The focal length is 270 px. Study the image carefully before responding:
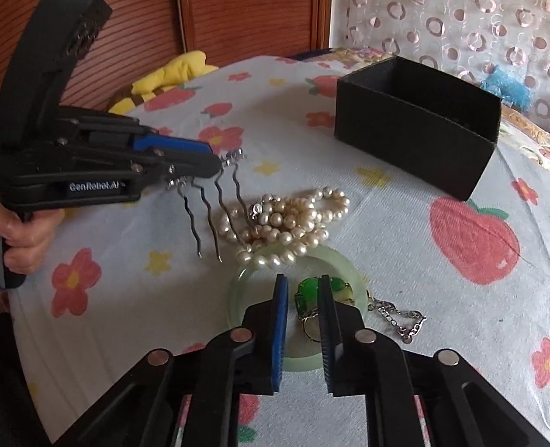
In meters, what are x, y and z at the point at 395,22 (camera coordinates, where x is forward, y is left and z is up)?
(1.448, -0.861, 1.516)

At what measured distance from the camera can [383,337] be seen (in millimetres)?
75

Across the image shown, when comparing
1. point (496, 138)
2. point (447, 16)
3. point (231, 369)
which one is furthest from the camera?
point (447, 16)

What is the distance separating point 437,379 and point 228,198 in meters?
0.163

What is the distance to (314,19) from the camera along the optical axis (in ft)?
3.390

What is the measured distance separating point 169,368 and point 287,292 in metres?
0.058

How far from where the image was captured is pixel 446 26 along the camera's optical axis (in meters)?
1.195

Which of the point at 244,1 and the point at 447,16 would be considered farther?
the point at 447,16

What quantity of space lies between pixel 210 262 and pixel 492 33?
2107 mm

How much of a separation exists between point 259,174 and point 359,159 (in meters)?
0.080

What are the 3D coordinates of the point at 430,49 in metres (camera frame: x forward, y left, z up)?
(1.409, -1.093, 1.278)

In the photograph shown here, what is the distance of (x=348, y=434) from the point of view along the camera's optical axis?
3.51 inches

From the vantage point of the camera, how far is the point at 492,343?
0.101 m

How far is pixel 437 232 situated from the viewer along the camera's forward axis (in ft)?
0.502

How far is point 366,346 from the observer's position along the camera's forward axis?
7.2cm

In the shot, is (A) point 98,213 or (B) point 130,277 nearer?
(B) point 130,277

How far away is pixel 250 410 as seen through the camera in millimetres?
101

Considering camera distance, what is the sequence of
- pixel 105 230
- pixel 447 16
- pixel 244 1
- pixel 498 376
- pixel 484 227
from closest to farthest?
pixel 498 376 < pixel 484 227 < pixel 105 230 < pixel 244 1 < pixel 447 16

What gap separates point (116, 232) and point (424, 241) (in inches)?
8.37

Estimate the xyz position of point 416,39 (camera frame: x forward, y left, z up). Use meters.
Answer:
(1.426, -1.005, 1.364)

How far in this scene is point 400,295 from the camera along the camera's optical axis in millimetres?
130

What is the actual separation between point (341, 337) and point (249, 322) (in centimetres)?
3.2
